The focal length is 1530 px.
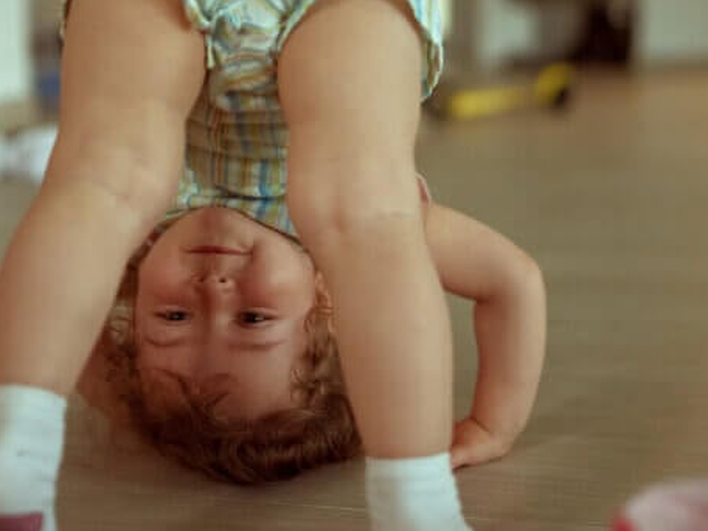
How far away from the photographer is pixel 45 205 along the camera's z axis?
835 millimetres

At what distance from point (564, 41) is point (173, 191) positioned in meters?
6.38

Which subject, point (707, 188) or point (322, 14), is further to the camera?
point (707, 188)

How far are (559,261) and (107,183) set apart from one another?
1160mm

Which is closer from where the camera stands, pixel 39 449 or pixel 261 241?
pixel 39 449

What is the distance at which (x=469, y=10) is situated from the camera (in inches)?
282

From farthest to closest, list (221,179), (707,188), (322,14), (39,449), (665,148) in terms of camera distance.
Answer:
(665,148) → (707,188) → (221,179) → (322,14) → (39,449)

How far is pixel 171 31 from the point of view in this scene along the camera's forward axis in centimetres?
90

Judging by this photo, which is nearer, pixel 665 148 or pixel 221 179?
pixel 221 179

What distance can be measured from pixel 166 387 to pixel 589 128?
2.90 metres

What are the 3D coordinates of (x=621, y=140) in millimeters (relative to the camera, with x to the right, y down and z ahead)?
(615, -287, 3483)

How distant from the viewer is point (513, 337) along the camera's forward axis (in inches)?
42.8

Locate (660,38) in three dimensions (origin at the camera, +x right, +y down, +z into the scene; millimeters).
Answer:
(1301, -965, 6419)

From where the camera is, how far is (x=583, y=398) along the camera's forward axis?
1275mm

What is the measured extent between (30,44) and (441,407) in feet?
13.7

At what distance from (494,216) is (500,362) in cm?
125

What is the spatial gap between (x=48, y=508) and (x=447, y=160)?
2.33 metres

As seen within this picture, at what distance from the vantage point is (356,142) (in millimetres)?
853

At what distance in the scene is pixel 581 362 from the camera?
1400mm

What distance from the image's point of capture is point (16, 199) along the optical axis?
8.23 feet

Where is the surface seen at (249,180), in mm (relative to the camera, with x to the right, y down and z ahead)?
(-74, -60, 1082)

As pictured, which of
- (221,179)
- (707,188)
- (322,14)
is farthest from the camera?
(707,188)

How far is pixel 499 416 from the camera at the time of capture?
3.61 feet
